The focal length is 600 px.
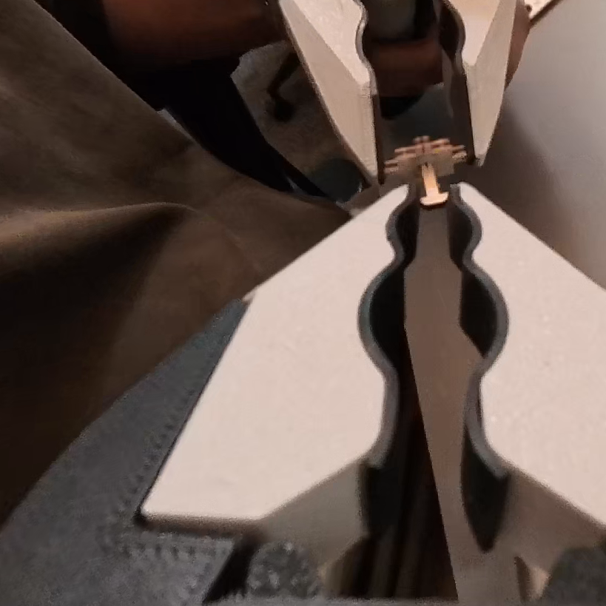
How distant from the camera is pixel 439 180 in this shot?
10.00 inches

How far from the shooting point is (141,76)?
40.9 centimetres

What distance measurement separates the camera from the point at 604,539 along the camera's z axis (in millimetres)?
60

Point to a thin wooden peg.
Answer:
[431,193]

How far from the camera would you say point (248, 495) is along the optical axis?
7.2 cm

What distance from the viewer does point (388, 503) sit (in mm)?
78

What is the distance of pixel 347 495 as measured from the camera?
72 millimetres

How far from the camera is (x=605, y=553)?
0.058 metres
